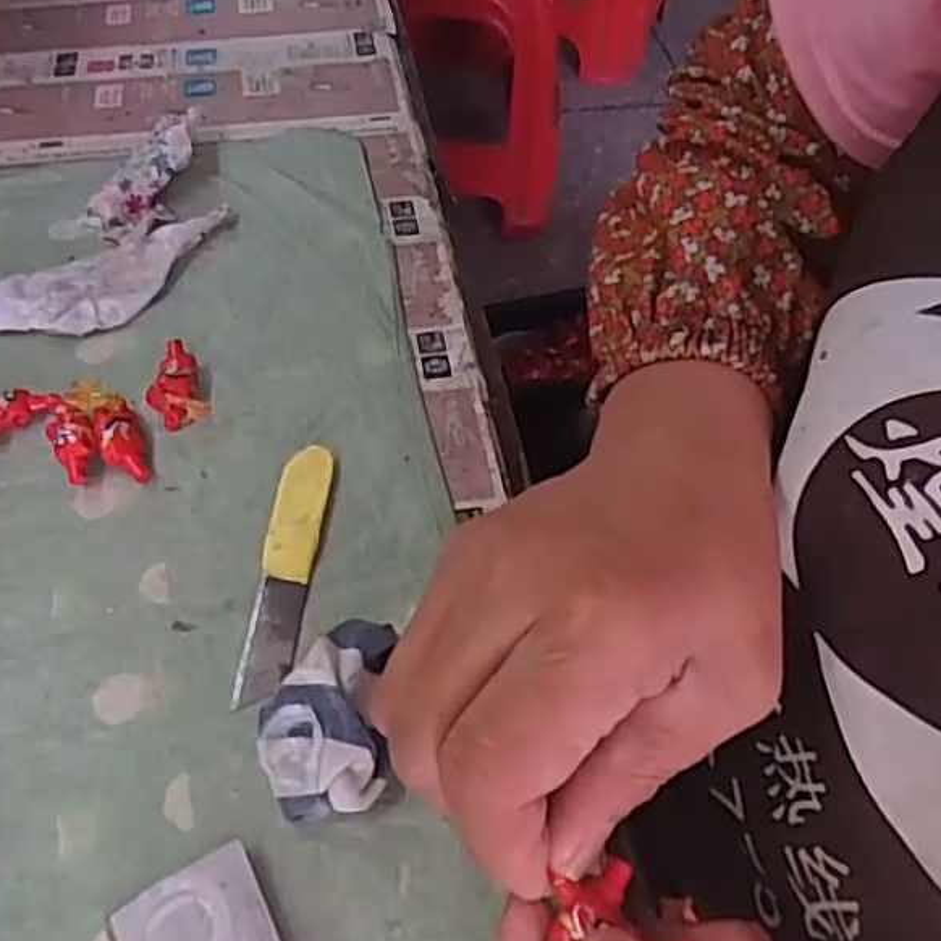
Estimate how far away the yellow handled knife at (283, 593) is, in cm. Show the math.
Opposite edges: (314, 443), (255, 705)
True size across the line of sight ~ 10.3 cm
Apparent size = sqrt((314 - 255)**2 + (705 - 443)**2) = 269 px
Focal length ~ 910 px
Distance from the camera = focal length * true size / apparent size = 910 * 10.3 / 269 = 34.8 cm
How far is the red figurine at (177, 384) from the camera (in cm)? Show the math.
Opposite edges: (167, 341), (194, 423)
True size across the line of sight ~ 3.8 cm
Apparent size = sqrt((194 - 167)**2 + (423 - 341)**2) = 86 px
Distance from the camera = focal length * true size / apparent size = 910 * 3.8 / 86 = 40.2 cm
